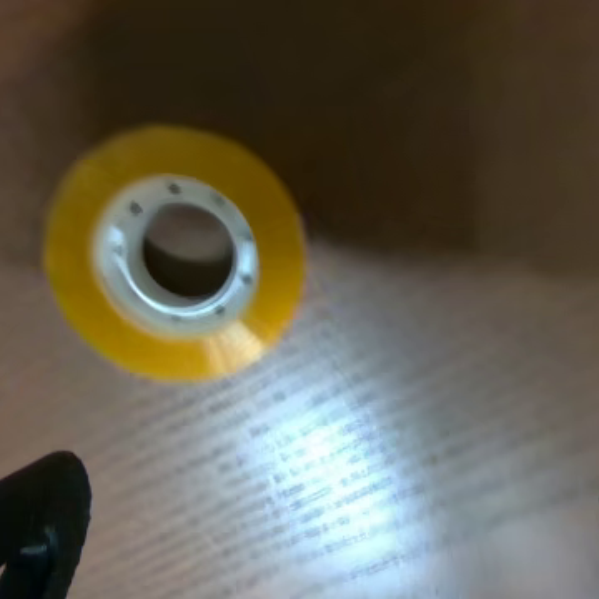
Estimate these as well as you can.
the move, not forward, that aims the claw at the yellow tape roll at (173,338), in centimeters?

left 3.7; up 1.2

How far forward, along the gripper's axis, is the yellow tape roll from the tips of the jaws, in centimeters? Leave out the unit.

3.4

